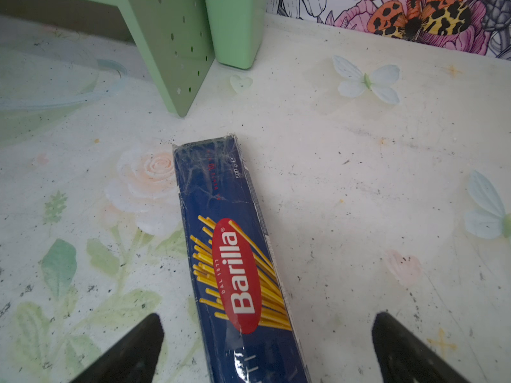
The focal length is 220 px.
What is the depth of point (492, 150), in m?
0.281
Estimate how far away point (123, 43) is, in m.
0.332
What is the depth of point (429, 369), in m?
0.063
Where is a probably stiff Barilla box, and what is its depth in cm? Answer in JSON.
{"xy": [253, 353], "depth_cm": 14.9}
